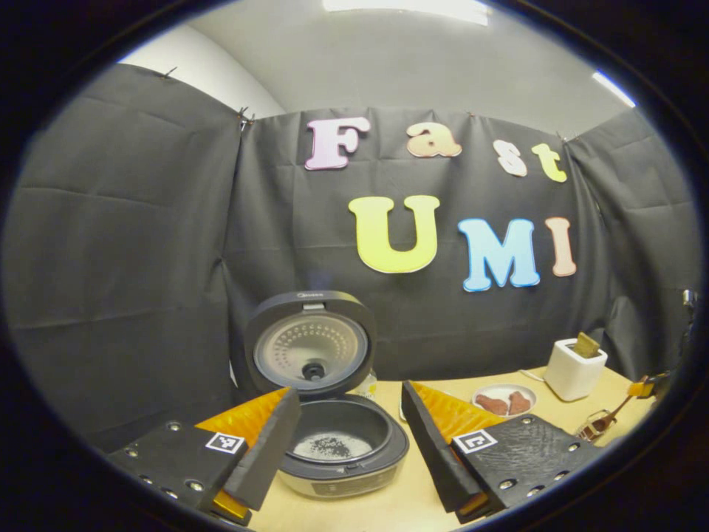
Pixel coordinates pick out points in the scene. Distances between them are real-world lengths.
How distant is the spot at [279, 352] from the spot at [193, 151]? -> 0.966 m
distance from camera to the spot at [279, 352]? -> Around 0.379 m.
What's the depth of the spot at [289, 246] in this frame? -> About 0.886 m from the camera.
From the camera's point of view, is the spot at [518, 408] more than 0.2 m away? True or false? -> true
